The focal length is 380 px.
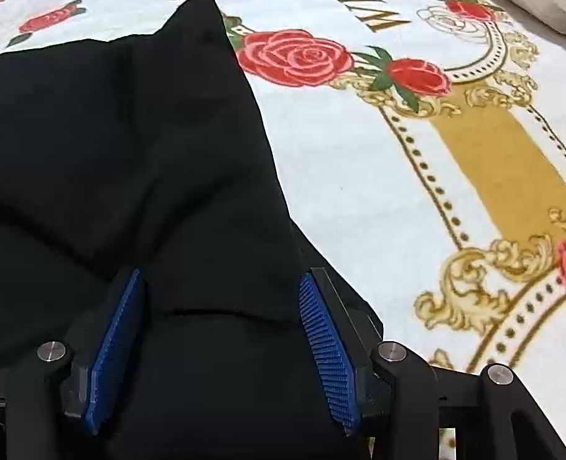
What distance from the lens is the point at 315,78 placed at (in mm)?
257

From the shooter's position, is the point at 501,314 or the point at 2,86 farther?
the point at 501,314

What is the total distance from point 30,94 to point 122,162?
0.165 feet

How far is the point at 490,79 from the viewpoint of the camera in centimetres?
26.9

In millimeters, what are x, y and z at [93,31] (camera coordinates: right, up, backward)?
(-195, 207, -327)

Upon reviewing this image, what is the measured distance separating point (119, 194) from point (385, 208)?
0.128 meters

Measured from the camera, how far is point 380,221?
0.614 ft

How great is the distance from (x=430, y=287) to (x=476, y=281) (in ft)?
0.085

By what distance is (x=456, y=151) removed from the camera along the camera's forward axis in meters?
0.217

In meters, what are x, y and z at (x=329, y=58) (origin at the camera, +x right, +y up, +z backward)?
(0.040, 0.131, -0.275)

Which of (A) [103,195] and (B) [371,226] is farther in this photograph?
(B) [371,226]

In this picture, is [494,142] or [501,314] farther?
[494,142]

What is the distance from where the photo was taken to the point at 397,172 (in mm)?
206

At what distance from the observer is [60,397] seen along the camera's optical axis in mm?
62

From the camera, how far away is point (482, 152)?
0.715ft

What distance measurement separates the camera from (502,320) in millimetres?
156

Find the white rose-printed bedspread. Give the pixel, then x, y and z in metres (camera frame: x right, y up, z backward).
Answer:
(410, 164), at (0.074, 0.035, -0.210)

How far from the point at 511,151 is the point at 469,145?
0.034m
